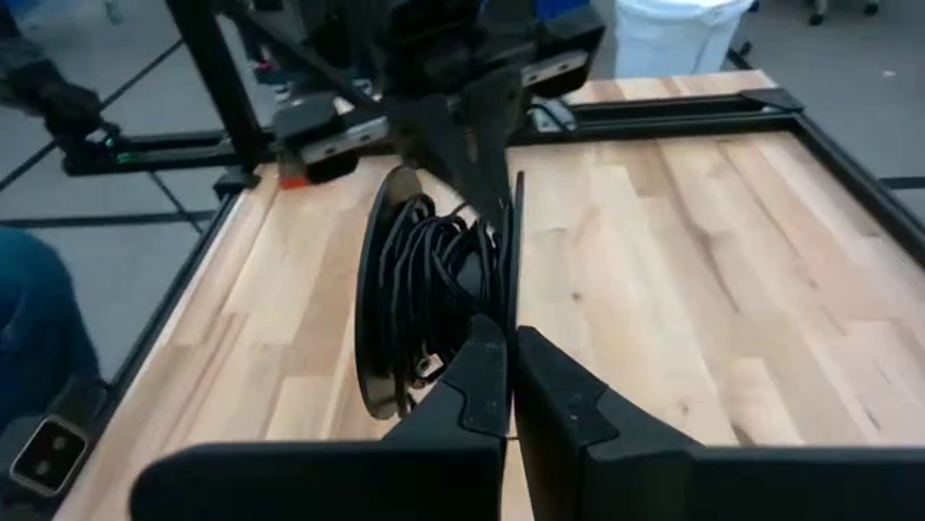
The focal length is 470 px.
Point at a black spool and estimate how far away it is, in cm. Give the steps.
Pixel: (438, 261)
Opposite edges: (358, 291), (516, 299)
Span in the image = √((516 - 358)² + (299 - 291)²) = 158 px
True span ≈ 4.1 cm
Distance from the camera = focal length × true span / span in the image = 470 × 4.1 / 158 = 12.2 cm
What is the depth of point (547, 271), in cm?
46.6
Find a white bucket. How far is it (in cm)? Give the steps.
Pixel: (675, 34)
Opposite edges: (616, 39), (732, 39)
Span in the image = 732 - 616 = 116 px
True span ≈ 38.1 cm
Distance from the camera = focal length × true span / span in the image = 470 × 38.1 / 116 = 154.4 cm
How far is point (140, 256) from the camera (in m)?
1.731
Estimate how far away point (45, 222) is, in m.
1.917
